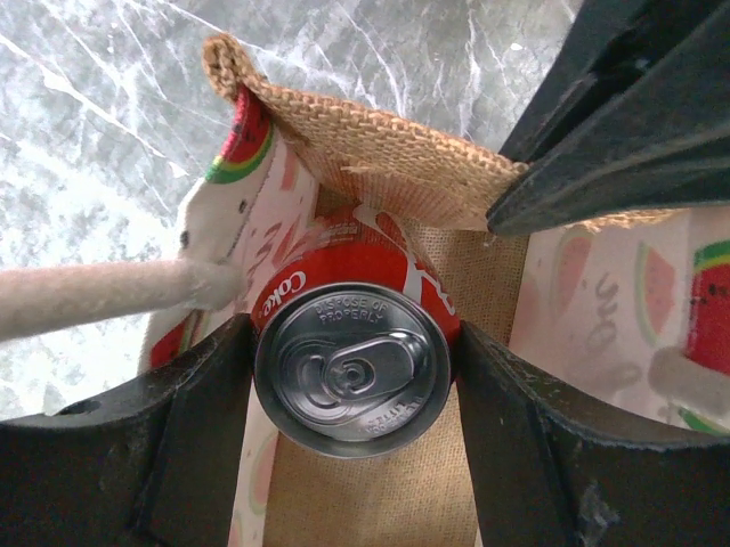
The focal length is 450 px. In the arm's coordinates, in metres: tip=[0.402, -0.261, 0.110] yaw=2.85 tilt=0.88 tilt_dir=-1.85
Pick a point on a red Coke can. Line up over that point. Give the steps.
Red Coke can: pixel (354, 359)
Where the gripper would land: (367, 332)
Offset right in the picture ≈ -0.003 m
Offset up in the picture ≈ -0.004 m
Picture right, in the arm's axes = (cos(yaw), sin(yaw)) = (cos(2.85), sin(2.85)) = (-0.958, 0.287)
Picture up, in the arm's axes = (-sin(yaw), cos(yaw)) = (-0.287, -0.958)
Move = offset right * picture right + offset up * picture up = -0.003 * (-0.958, 0.287) + (-0.004) * (-0.287, -0.958) = (0.004, 0.003) m
Goal = tip + move = (0.402, -0.261) + (0.004, 0.003) = (0.406, -0.258) m
Distance to move = sqrt(0.004^2 + 0.003^2) = 0.005 m
Lined up before moving (within 0.02 m)? 0.005 < 0.02, so yes
